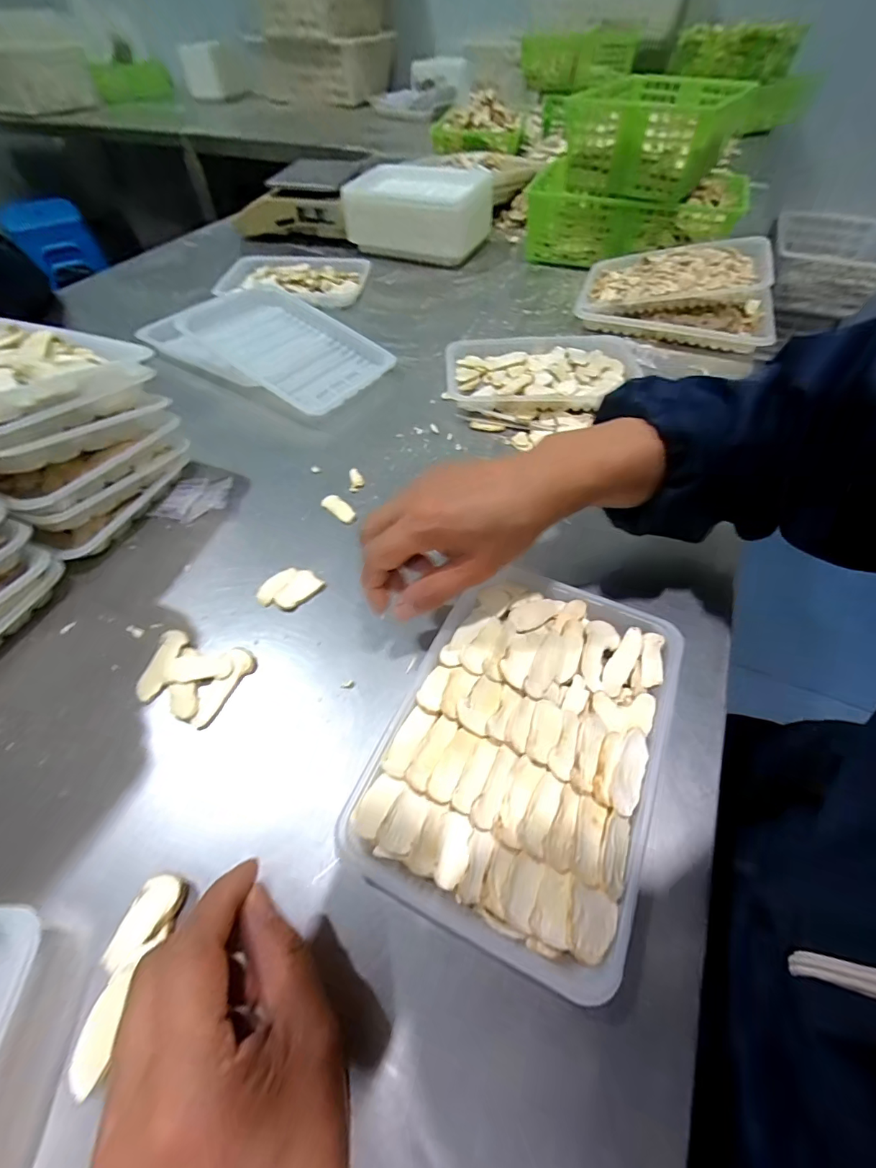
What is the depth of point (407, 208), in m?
0.796
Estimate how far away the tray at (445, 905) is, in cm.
29.9
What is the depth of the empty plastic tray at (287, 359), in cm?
59.1
